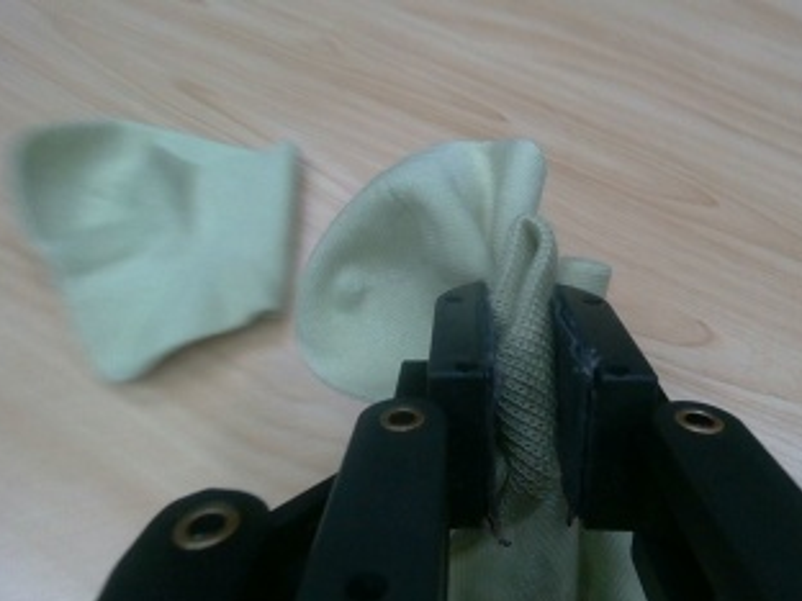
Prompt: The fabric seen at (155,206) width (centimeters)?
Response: 8.7 cm.

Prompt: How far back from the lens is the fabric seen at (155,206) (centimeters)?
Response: 21.7 cm.

